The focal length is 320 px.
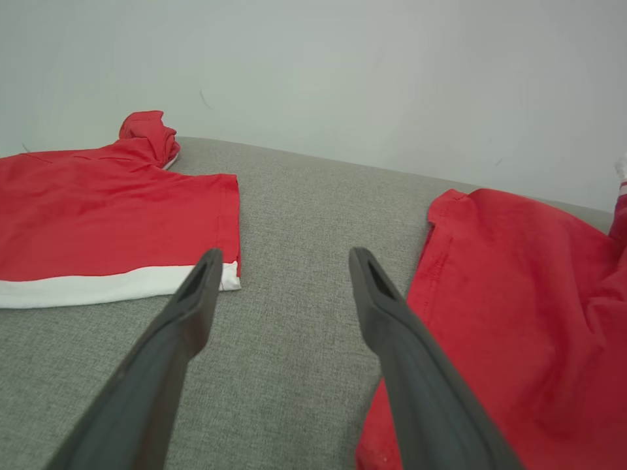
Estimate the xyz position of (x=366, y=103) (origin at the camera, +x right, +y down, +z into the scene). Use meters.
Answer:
(0.090, -0.226, 0.550)

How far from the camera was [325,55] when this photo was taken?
0.514m

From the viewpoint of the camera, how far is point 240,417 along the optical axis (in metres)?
0.158

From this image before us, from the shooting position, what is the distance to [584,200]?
615mm

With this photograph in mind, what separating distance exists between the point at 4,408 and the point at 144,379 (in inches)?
6.13

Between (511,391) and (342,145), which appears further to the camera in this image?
(342,145)

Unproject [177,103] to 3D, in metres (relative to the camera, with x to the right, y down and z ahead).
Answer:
(-0.255, -0.247, 0.566)

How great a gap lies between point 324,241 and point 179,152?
23.7 centimetres

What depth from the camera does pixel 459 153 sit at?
586mm

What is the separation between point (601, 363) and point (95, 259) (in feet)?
1.086

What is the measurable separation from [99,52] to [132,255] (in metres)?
0.529

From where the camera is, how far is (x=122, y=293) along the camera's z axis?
0.190m

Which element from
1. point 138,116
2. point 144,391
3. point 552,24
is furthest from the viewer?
point 552,24

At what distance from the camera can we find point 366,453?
0.143m

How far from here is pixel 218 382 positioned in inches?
6.59

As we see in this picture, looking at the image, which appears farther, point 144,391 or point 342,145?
point 342,145

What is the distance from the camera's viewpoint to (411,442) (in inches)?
2.59

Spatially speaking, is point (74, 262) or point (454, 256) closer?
point (74, 262)

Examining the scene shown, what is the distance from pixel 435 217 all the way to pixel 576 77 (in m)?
0.422

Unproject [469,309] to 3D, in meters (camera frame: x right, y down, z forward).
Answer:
(0.098, 0.047, 0.214)

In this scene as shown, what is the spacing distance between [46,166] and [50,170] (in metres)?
0.011

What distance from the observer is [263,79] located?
53.7cm

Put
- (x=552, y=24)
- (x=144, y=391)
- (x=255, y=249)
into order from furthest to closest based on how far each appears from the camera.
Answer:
(x=552, y=24) > (x=255, y=249) > (x=144, y=391)
